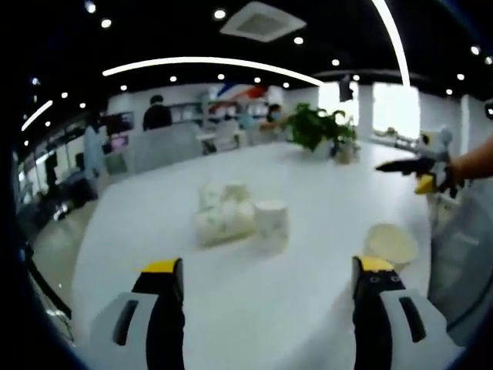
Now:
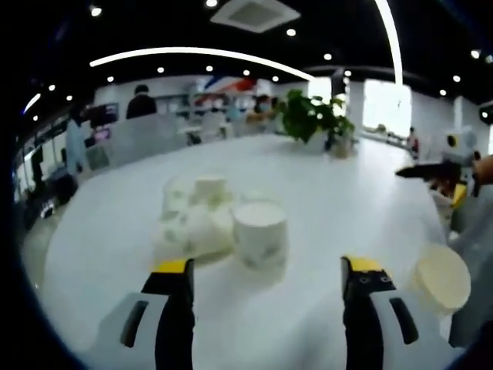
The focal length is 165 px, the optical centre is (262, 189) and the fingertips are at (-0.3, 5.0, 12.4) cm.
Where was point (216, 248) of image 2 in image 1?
[240, 230]
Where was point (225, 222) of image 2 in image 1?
[247, 211]
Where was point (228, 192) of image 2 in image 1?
[247, 192]
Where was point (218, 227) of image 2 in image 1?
[242, 216]
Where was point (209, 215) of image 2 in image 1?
[235, 207]
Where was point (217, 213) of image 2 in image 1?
[241, 205]
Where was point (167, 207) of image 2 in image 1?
[204, 203]
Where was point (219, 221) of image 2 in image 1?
[243, 211]
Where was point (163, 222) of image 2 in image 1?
[202, 213]
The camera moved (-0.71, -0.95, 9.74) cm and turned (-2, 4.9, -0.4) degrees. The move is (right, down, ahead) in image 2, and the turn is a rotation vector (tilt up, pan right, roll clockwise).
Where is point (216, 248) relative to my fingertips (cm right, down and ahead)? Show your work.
Same point in image 1: (240, 230)
Lens distortion: too large to triangulate
Estimated depth ≈ 18.5 cm
Right of the camera ≈ -5.7 cm
Down from the camera ≈ 7.2 cm
Offset = (right, down, depth) - fingertips = (-5.7, 7.2, 18.5) - (-0.3, 5.0, 12.4) = (-5.4, 2.2, 6.1) cm
Would the fingertips close on that exact spot? no
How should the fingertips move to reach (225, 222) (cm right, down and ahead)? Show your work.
Same point in image 1: (247, 211)
Lens distortion: small
With the camera's turn undone = (247, 211) rotated by (2, -4.9, 0.4) degrees = (233, 205)
Shift in y = 205 - 222 = -17 px
Pixels from centre = 205 - 189 = 16 px
Depth = (focal length × move down - pixels from centre × move ahead) / shift = (165 × (-0.95) - 16 × 9.74) / (-17) = (-156.75 - 155.84) / (-17) = -312.59 / (-17) = 18.4 cm
Right of the camera ≈ -4.3 cm
Down from the camera ≈ 3.8 cm
Offset = (right, down, depth) - fingertips = (-4.3, 3.8, 18.4) - (-0.3, 5.0, 12.4) = (-4.0, -1.2, 6.0) cm
Would the fingertips close on that exact spot? no
